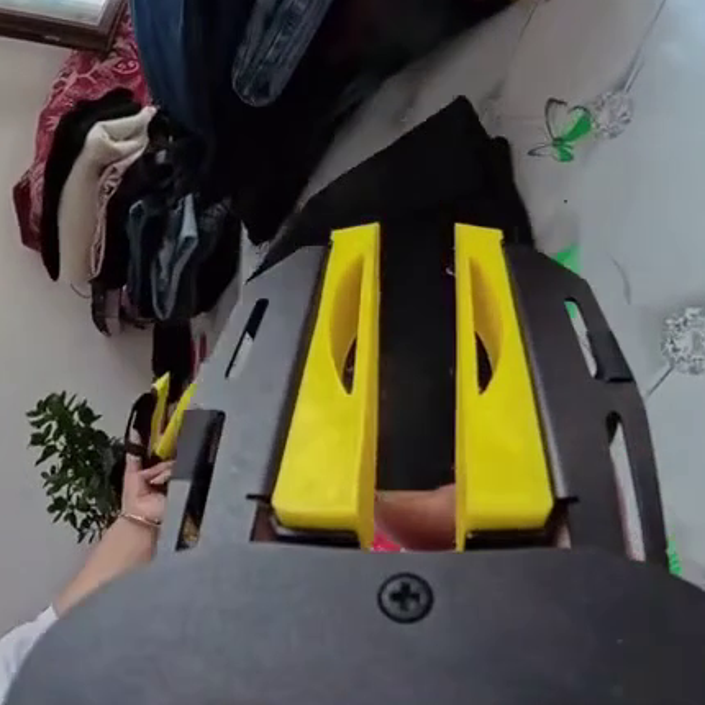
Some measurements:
**What's the depth to pixel column 4, row 79, in centimetres? Digits only.**
145.9

**For the log: distance between pixel column 54, row 341 and pixel column 589, row 18, in centimetres? Digits only.**
185.4

**What distance is pixel column 241, row 395 from the camera at, in centimetres? Digits only.**
8.2

**how far pixel column 51, row 569 from pixel column 512, row 61
Measure in centimetres. Digits only.**
194.5

**Compute the depth of pixel column 54, row 341 in camera coordinates. Measure in centimetres. Digits only.**
154.8

